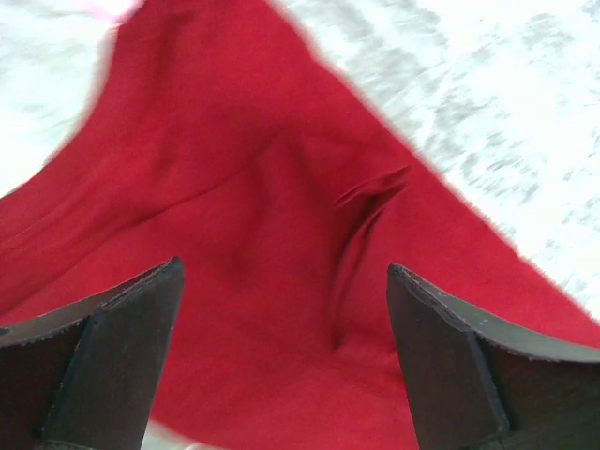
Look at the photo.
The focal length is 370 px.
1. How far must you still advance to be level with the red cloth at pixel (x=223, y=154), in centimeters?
About 8.4 cm
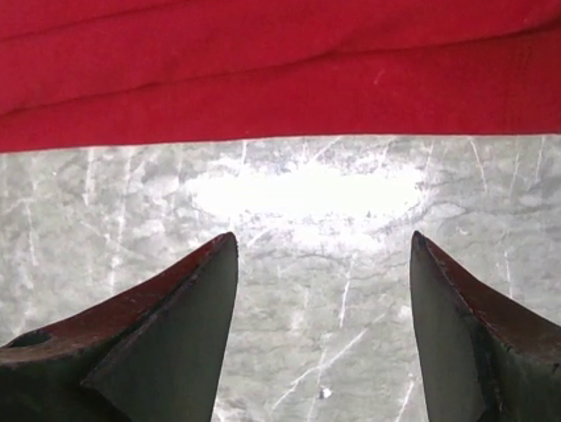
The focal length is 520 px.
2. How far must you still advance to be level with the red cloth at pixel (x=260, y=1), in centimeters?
About 15.0 cm
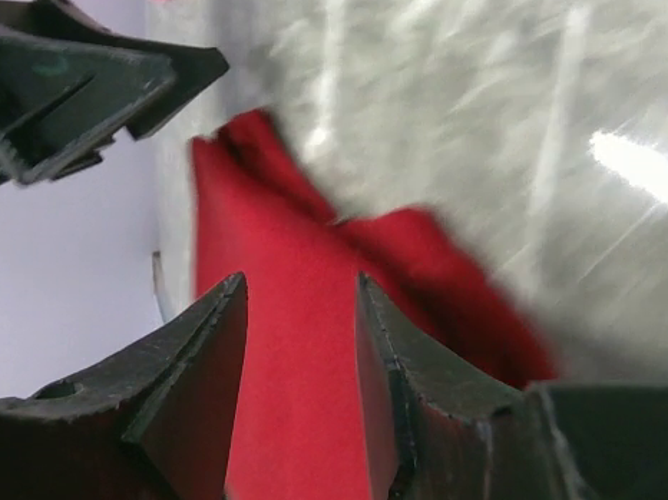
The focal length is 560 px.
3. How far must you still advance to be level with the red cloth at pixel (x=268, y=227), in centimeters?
About 6.5 cm
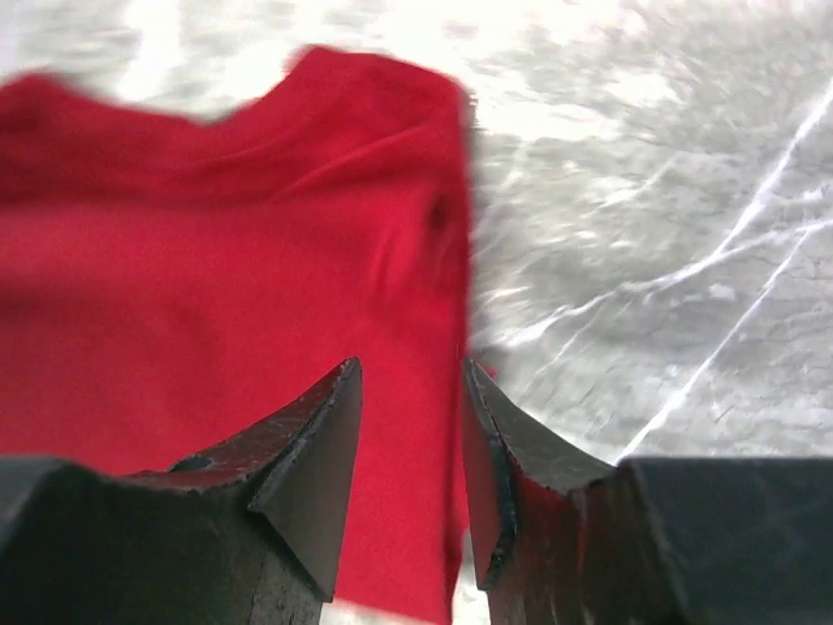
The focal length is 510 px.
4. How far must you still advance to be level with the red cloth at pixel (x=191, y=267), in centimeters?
About 7.4 cm
